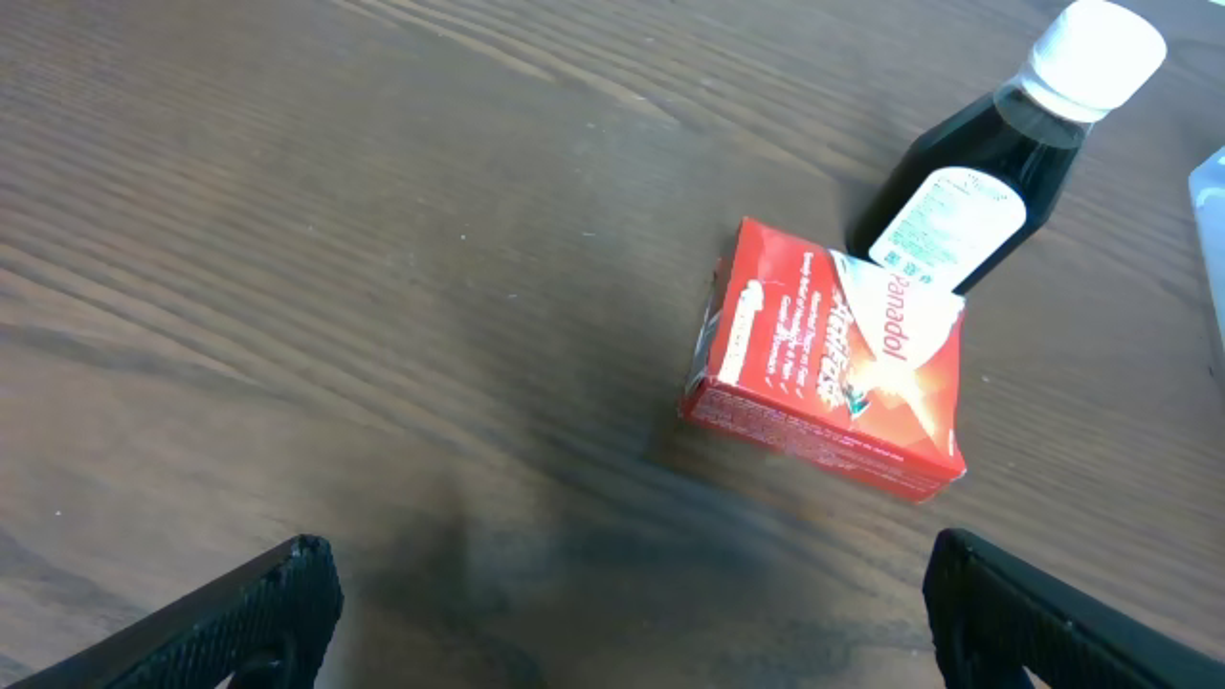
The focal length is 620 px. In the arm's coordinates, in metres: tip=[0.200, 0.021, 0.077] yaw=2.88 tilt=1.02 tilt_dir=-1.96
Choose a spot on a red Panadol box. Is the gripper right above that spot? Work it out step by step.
Red Panadol box: at (824, 379)
Where the gripper would land: (548, 636)
Gap right in the picture: about 0.078 m
Gap up in the picture: about 0.072 m
Picture right, in the arm's axes = (cos(yaw), sin(yaw)) = (cos(2.88), sin(2.88)) = (-0.966, 0.259)
Picture up, in the arm's axes = (-sin(yaw), cos(yaw)) = (-0.259, -0.966)
Move = gap right * picture right + gap up * picture up = 0.078 * (-0.966, 0.259) + 0.072 * (-0.259, -0.966) = (-0.094, -0.049) m
Target = tip + move = (0.200, 0.021) + (-0.094, -0.049) = (0.106, -0.028) m
Distance to move = sqrt((-0.094)^2 + (-0.049)^2) = 0.106 m
Lined up (within 0.02 m)? 0.106 >= 0.02, so no
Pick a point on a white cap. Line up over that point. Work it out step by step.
White cap: at (1099, 50)
Where the gripper would land: (548, 636)
Gap right in the picture: about 0.136 m
Gap up in the picture: about 0.142 m
Picture right, in the arm's axes = (cos(yaw), sin(yaw)) = (cos(2.88), sin(2.88)) = (-0.966, 0.259)
Picture up, in the arm's axes = (-sin(yaw), cos(yaw)) = (-0.259, -0.966)
Move = gap right * picture right + gap up * picture up = 0.136 * (-0.966, 0.259) + 0.142 * (-0.259, -0.966) = (-0.168, -0.102) m
Target = tip + move = (0.200, 0.021) + (-0.168, -0.102) = (0.032, -0.081) m
Distance to move = sqrt((-0.168)^2 + (-0.102)^2) = 0.197 m
Lined up before moving (within 0.02 m)? 0.197 >= 0.02, so no
